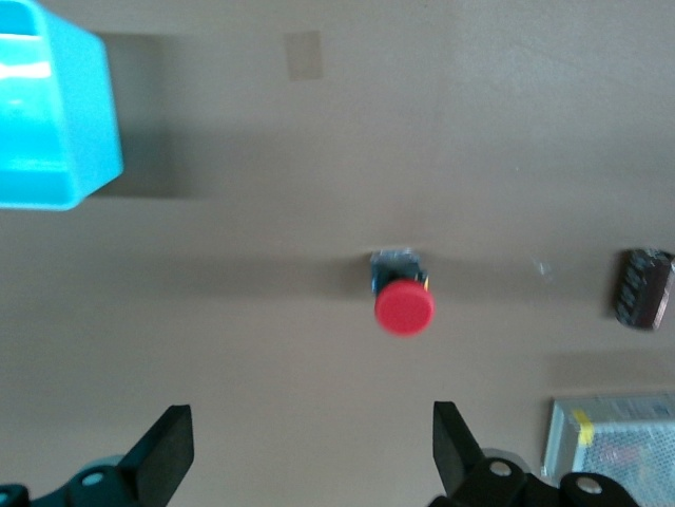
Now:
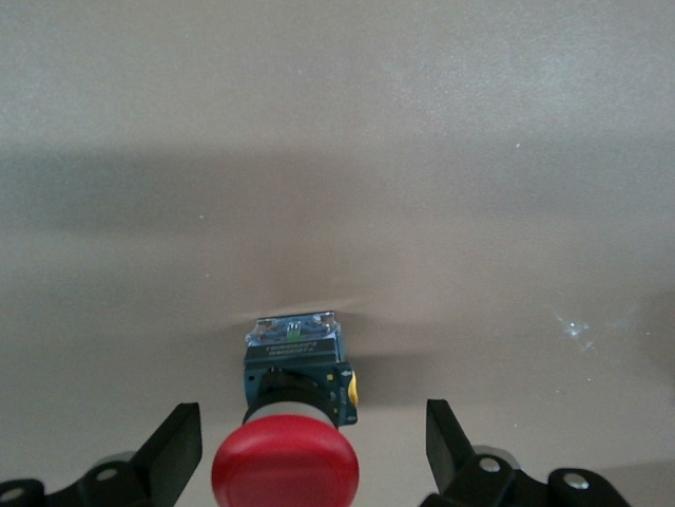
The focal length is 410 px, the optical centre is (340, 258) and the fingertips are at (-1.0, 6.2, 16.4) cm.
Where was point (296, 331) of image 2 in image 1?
[397, 257]
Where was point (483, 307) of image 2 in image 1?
[492, 252]
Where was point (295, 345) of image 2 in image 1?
[398, 263]
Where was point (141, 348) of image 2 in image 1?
[309, 262]
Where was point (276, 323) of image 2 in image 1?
[384, 254]
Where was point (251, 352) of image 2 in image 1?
[375, 265]
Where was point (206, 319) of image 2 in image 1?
[346, 249]
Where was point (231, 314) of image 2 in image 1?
[359, 247]
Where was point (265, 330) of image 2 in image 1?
[379, 256]
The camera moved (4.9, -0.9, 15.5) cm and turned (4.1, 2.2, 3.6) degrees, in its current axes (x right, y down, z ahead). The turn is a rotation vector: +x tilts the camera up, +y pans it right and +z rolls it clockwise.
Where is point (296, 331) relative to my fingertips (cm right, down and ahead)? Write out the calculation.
Match in image 1: (397, 257)
Lens distortion: small
Without the rotation = (397, 257) rotated by (-4.1, -2.2, -3.6) degrees = (382, 283)
Parallax in x = 382 - 296 = 86 px
Pixels from centre = 382 - 340 = 42 px
Depth = (focal length × move right - pixels from centre × move ahead) / parallax = (410 × 4.9 - 42 × 15.5) / 86 = (2009 - 651) / 86 = 1358 / 86 = 15.8 cm
Right of the camera = (x - centre x) × depth / focal length = (296 - 340) × 15.8 / 410 = -1.7 cm
Down from the camera = (y - centre y) × depth / focal length = (331 - 258) × 15.8 / 410 = 2.8 cm
From the fingertips = (right, down, depth) - fingertips = (-1.7, 2.8, 15.8) - (-1.0, 6.2, 16.4) = (-0.7, -3.4, -0.6) cm
Between the fingers? no
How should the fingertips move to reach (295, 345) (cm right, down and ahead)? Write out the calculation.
Match in image 1: (398, 263)
Lens distortion: small
Without the rotation = (398, 263) rotated by (-4.1, -2.2, -3.6) degrees = (383, 289)
Parallax in x = 383 - 295 = 88 px
Pixels from centre = 383 - 340 = 43 px
Depth = (focal length × move right - pixels from centre × move ahead) / parallax = (410 × 4.9 - 43 × 15.5) / 88 = (2009 - 666.5) / 88 = 1342.5 / 88 = 15.3 cm
Right of the camera = (x - centre x) × depth / focal length = (295 - 340) × 15.3 / 410 = -1.7 cm
Down from the camera = (y - centre y) × depth / focal length = (345 - 258) × 15.3 / 410 = 3.2 cm
From the fingertips = (right, down, depth) - fingertips = (-1.7, 3.2, 15.3) - (-1.0, 6.2, 16.4) = (-0.7, -3.0, -1.1) cm
Between the fingers? no
